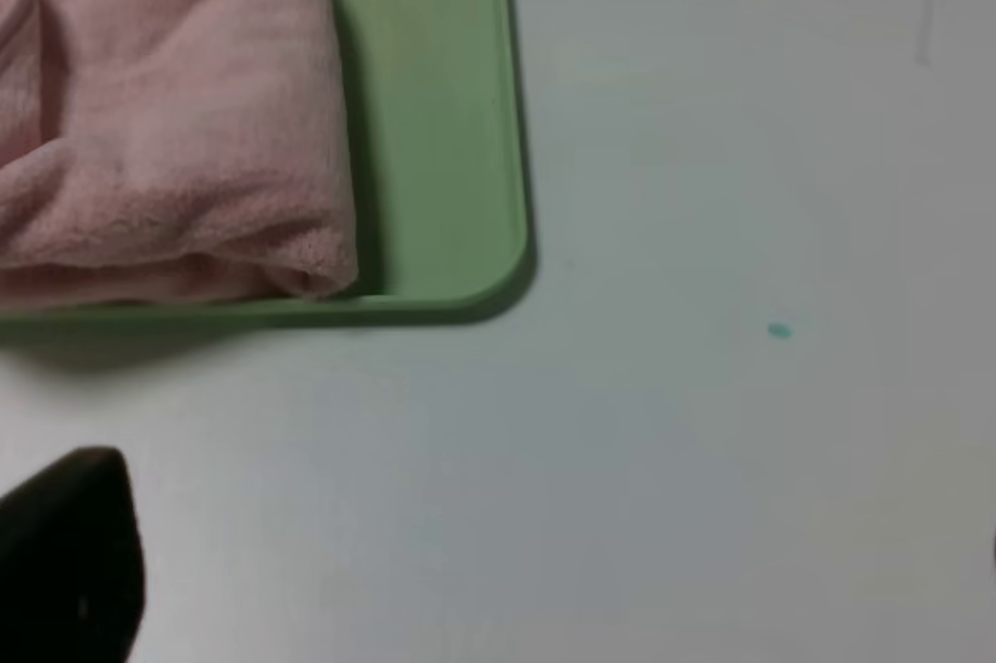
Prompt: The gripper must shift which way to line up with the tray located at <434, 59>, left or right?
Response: left

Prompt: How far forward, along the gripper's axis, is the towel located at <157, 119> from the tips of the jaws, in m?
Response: 0.261 metres

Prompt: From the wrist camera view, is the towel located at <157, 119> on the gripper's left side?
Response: yes

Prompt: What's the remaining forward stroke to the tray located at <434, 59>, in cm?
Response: 37.3 centimetres

